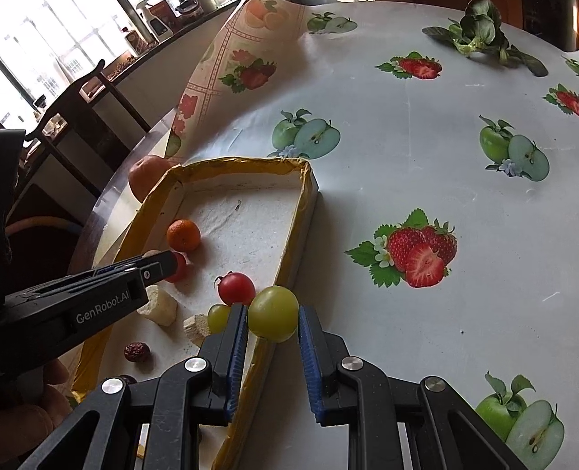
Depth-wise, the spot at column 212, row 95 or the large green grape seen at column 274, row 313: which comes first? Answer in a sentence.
The large green grape seen at column 274, row 313 is closer.
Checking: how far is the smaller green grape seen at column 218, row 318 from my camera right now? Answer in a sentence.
The smaller green grape seen at column 218, row 318 sits about 0.215 metres away.
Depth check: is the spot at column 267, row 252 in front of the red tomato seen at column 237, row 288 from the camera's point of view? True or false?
False
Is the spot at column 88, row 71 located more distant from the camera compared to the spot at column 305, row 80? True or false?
True
